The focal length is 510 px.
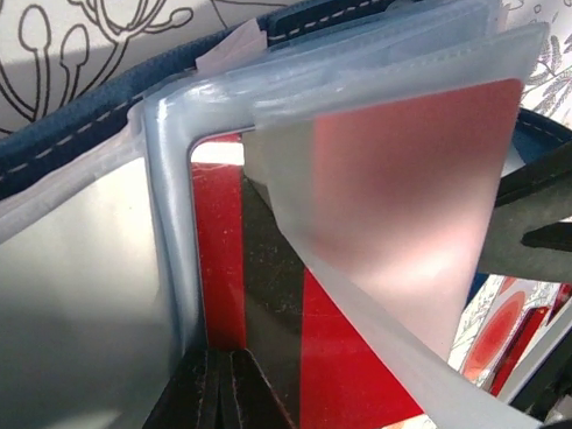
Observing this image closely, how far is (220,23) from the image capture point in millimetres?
68

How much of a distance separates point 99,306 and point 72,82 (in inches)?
1.24

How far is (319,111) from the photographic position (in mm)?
72

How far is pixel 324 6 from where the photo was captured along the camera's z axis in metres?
0.078

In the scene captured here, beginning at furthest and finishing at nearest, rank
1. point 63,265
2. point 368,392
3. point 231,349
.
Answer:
point 368,392 → point 231,349 → point 63,265

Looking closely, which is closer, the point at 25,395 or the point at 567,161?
the point at 25,395

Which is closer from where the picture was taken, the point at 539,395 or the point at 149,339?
the point at 149,339

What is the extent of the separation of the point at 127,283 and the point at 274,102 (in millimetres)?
33

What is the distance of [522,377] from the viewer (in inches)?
15.54

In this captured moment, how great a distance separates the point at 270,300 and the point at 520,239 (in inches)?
2.16

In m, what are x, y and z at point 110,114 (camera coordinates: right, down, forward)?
(-0.022, -0.012, 0.059)

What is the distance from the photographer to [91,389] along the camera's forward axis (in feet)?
0.244

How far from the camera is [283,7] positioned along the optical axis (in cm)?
7.5

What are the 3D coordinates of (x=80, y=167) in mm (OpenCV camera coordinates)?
(-25, -6, 59)

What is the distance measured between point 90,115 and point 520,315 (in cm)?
28.3

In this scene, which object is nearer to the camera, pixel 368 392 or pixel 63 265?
pixel 63 265

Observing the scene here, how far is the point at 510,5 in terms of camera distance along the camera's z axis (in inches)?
5.00

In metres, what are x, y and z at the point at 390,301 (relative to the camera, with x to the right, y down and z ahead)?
(0.019, 0.016, 0.098)

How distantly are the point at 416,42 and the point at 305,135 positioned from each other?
2.3cm

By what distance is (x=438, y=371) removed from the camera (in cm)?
10.5

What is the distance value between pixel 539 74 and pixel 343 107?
0.113 meters

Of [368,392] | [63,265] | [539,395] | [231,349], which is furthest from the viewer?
[539,395]

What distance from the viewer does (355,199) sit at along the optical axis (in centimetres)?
8.2
